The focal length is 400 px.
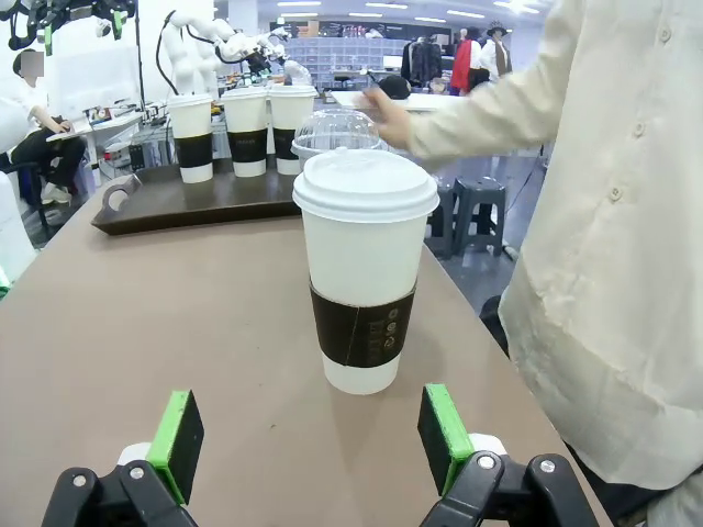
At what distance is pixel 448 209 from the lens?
2.231 m

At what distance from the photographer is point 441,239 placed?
229.5 cm

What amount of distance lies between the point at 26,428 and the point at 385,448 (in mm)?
302

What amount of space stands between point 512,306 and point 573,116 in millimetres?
228

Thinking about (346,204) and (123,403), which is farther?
(123,403)

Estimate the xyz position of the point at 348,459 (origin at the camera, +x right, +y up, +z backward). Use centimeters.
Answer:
(-0.2, -12.7, -25.0)

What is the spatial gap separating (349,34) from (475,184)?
4.530m

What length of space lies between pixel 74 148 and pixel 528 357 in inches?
125.27

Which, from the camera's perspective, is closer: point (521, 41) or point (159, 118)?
point (159, 118)

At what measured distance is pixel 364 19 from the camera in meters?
5.254

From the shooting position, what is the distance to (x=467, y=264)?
2.262 meters

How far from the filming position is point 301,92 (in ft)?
2.182

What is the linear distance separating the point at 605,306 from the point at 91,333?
494mm

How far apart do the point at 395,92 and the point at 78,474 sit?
2088 mm

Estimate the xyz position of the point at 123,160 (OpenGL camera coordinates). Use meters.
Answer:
(-1.672, 0.819, -2.506)

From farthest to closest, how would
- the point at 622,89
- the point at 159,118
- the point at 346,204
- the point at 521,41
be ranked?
1. the point at 521,41
2. the point at 159,118
3. the point at 622,89
4. the point at 346,204

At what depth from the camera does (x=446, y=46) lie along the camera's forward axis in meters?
5.588

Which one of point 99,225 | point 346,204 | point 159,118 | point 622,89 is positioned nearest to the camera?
point 346,204

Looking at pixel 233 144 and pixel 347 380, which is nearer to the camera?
pixel 347 380

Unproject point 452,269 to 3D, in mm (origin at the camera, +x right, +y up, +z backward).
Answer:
(564, 17, -2194)

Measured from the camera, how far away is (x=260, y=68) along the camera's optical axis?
2273 millimetres

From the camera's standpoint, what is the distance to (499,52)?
421.5 centimetres

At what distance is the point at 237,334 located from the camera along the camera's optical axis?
362mm
